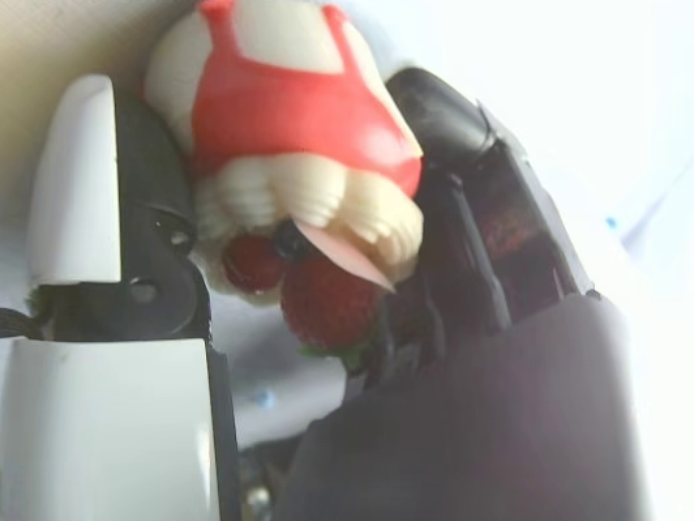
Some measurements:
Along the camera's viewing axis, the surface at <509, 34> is 13.4 cm out.
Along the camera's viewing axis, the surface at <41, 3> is 8.8 cm out.
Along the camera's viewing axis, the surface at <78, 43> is 9.7 cm out.
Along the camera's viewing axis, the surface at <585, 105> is 18.3 cm out.
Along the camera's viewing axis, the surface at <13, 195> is 12.5 cm out.
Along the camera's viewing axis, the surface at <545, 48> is 14.5 cm out.
